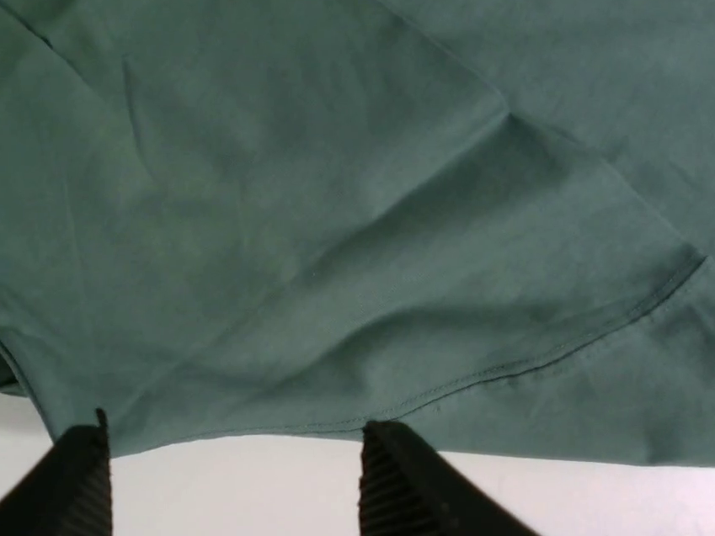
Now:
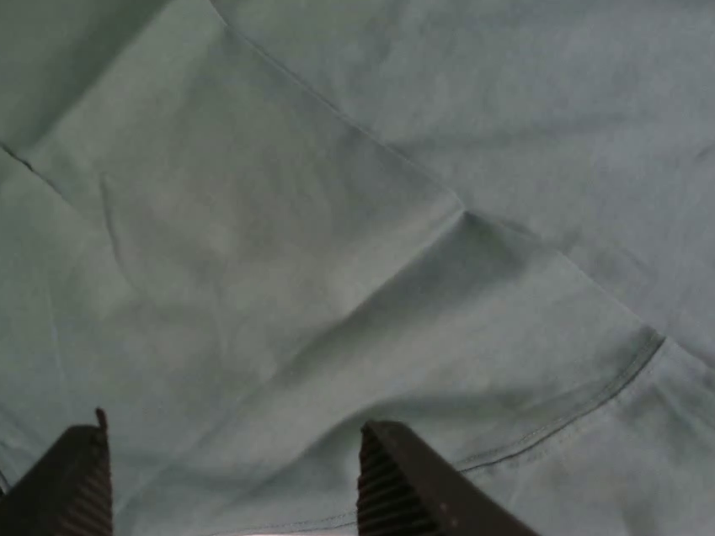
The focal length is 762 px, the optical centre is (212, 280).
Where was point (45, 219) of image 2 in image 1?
[64, 101]
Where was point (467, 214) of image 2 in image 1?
[511, 117]
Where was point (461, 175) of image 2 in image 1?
[507, 74]
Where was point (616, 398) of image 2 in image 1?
[648, 316]
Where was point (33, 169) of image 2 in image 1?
[52, 46]
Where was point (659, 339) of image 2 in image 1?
[700, 258]
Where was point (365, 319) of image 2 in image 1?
[395, 222]
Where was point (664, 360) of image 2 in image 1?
[702, 280]
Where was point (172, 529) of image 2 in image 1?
[185, 424]
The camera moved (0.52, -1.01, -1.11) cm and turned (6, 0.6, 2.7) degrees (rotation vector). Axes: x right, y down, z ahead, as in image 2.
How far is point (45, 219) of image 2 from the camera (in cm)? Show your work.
In image 1: (64, 101)
Lens distortion: small
With the camera's turn undone = (64, 101) rotated by (-6, -0.6, -2.7) degrees = (52, 190)
Disparity in y = 190 − 219 = -29 px
Pixels from centre = 190 − 280 = -90 px
Depth = (focal length × move down − pixels from centre × move ahead) ÷ disparity = (762 × (-1.01) − (-90) × (-1.11)) ÷ (-29) = (-769.62 − 99.9) ÷ (-29) = -869.52 ÷ (-29) = 30.0 cm
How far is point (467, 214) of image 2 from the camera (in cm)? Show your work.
In image 1: (511, 117)
Lens distortion: small
With the camera's turn undone = (511, 117) rotated by (-6, -0.6, -2.7) degrees = (491, 186)
Disparity in y = 186 − 214 = -28 px
Pixels from centre = 186 − 280 = -94 px
Depth = (focal length × move down − pixels from centre × move ahead) ÷ disparity = (762 × (-1.01) − (-94) × (-1.11)) ÷ (-28) = (-769.62 − 104.34) ÷ (-28) = -873.96 ÷ (-28) = 31.2 cm
